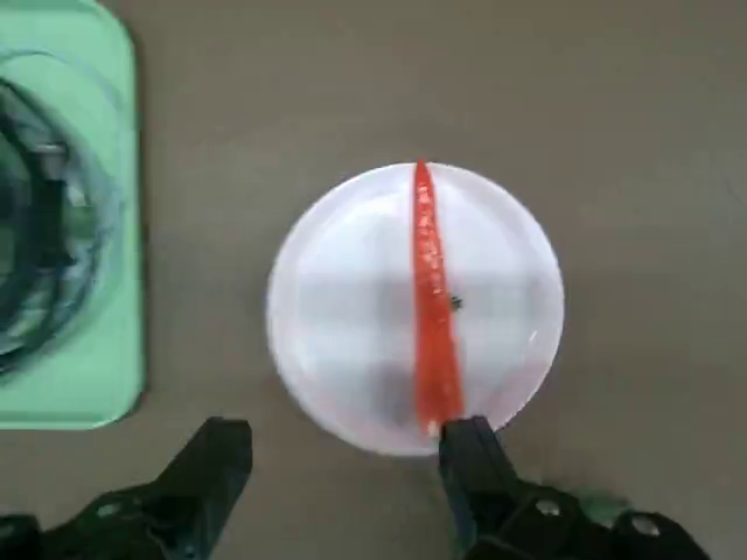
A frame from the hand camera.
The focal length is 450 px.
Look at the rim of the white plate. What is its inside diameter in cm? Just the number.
17.2
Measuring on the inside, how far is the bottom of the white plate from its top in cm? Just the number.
1.3
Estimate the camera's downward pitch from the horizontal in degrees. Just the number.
85
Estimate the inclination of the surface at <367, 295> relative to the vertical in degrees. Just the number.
87
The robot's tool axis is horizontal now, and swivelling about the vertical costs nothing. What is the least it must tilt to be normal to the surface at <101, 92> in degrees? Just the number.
90
